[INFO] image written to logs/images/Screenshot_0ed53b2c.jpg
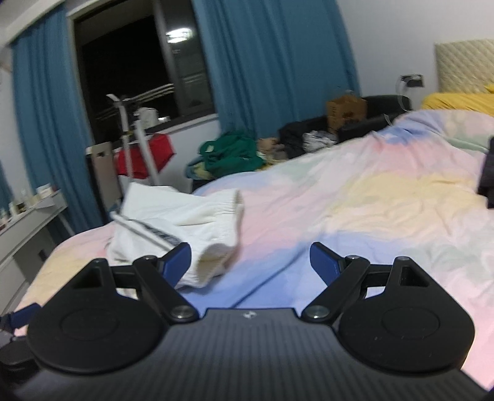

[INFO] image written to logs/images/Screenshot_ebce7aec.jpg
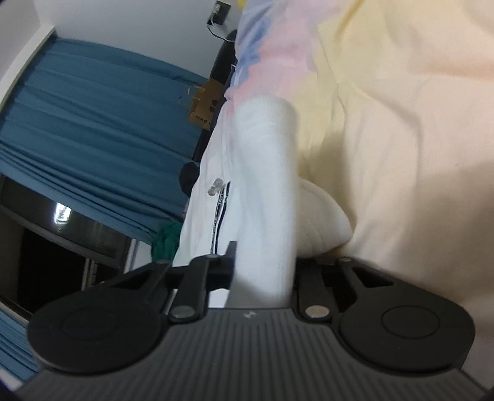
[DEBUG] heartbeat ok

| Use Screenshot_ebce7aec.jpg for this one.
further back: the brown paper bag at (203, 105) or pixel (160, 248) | The brown paper bag at (203, 105) |
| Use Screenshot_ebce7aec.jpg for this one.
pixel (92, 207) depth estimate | 1.32 metres |
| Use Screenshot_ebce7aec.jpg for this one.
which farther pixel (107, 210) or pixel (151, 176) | Pixel (151, 176) |
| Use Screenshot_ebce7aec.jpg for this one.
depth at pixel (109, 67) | 1.50 metres |
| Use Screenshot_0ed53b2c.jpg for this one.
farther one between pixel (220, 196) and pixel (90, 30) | Pixel (90, 30) |
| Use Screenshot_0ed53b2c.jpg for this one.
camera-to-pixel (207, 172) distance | 1.56 metres |
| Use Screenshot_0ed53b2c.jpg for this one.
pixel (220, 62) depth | 1.60 metres |
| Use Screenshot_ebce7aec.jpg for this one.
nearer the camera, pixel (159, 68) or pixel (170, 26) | Pixel (170, 26) |
